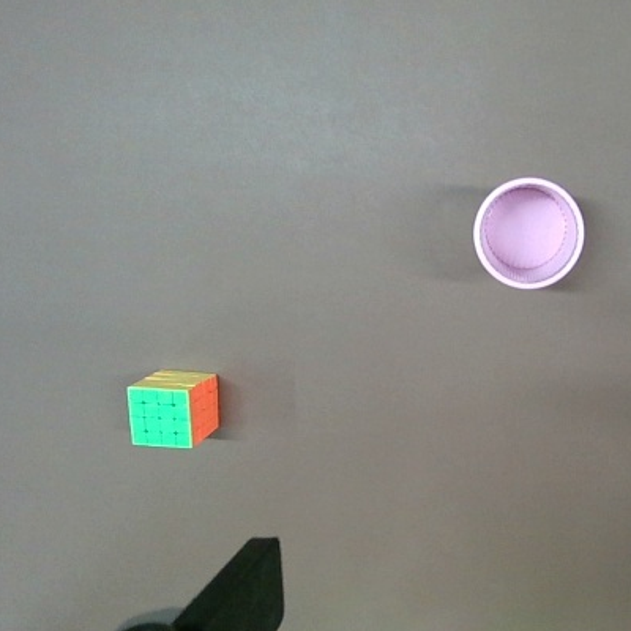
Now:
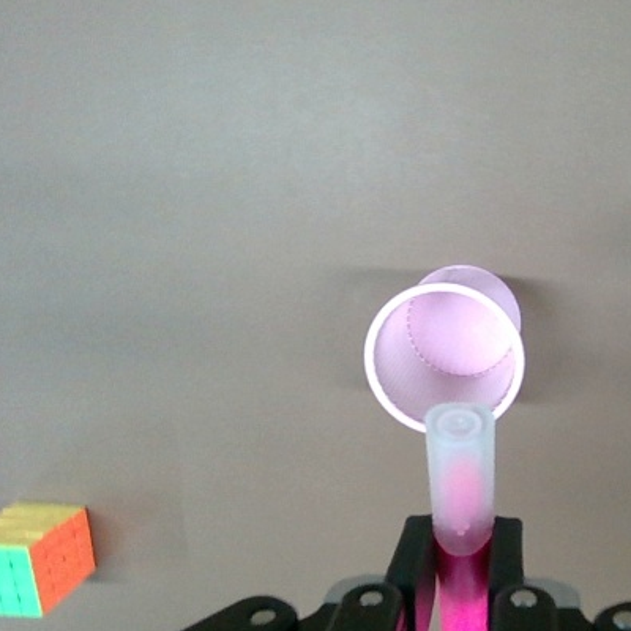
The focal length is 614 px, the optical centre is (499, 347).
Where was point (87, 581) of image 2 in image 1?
[212, 435]
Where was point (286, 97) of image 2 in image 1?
[408, 55]
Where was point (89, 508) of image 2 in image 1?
[219, 375]
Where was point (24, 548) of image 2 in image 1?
[185, 391]
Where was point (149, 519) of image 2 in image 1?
[267, 385]
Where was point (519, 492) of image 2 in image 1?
[561, 362]
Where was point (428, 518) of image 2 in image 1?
on the gripper
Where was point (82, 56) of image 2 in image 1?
[259, 19]
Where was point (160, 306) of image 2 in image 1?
[295, 210]
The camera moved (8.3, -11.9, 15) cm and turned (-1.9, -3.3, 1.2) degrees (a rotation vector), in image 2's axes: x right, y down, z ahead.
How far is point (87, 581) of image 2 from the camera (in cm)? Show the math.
In image 1: (212, 435)
Lens distortion: small
Corrected for the turn = (212, 435) rotated by (1.9, 3.3, -1.2) degrees = (257, 418)
Disparity in x = 257 - 87 = 170 px
Pixels from centre = 257 - 499 = -242 px
Depth = (focal length * move right - pixels from centre * move ahead) / disparity = (614 * 8.3 - (-242) * 15) / 170 = (5096.2 - (-3630)) / 170 = 8726.2 / 170 = 51.3 cm
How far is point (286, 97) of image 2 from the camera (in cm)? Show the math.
In image 1: (408, 55)
Lens distortion: small
Corrected for the turn = (408, 55) rotated by (1.9, 3.3, -1.2) degrees = (436, 33)
Disparity in x = 436 - 286 = 150 px
Pixels from centre = 436 - 499 = -63 px
Depth = (focal length * move right - pixels from centre * move ahead) / disparity = (614 * 8.3 - (-63) * 15) / 150 = (5096.2 - (-945)) / 150 = 6041.2 / 150 = 40.3 cm
